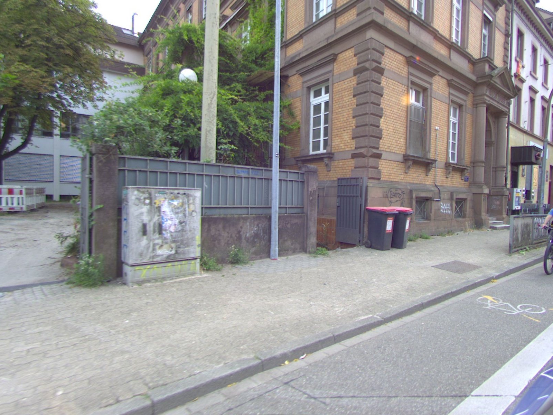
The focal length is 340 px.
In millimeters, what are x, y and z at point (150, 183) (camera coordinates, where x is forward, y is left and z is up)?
(5582, 2046, 372)

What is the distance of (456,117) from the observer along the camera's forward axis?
13.5 metres

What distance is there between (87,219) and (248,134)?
714cm

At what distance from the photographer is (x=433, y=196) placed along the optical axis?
11599 millimetres

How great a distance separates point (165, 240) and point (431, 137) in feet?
33.0

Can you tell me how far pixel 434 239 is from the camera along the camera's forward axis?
10752mm

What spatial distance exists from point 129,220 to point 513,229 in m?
9.63

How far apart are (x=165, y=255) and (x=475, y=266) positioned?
650 cm

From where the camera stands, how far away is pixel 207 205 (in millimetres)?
6274

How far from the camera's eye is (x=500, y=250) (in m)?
9.59

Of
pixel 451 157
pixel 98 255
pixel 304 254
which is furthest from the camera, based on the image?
pixel 451 157

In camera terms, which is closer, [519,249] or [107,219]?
[107,219]

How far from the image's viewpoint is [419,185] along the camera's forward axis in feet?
36.9

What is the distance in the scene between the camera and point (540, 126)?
20.8 m

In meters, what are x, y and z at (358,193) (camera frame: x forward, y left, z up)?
(9.35, -2.23, 0.36)

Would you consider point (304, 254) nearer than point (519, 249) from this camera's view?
Yes

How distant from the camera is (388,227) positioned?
8.82 metres

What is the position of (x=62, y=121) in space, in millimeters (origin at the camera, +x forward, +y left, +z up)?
(5173, 3232, 1254)

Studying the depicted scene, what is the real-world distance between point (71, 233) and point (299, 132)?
8.22 m

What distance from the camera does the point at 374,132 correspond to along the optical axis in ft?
31.5

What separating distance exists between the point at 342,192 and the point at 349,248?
6.22 feet

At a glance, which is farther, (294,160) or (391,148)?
(294,160)

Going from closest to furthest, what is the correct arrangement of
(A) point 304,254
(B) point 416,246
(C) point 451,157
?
(A) point 304,254 → (B) point 416,246 → (C) point 451,157
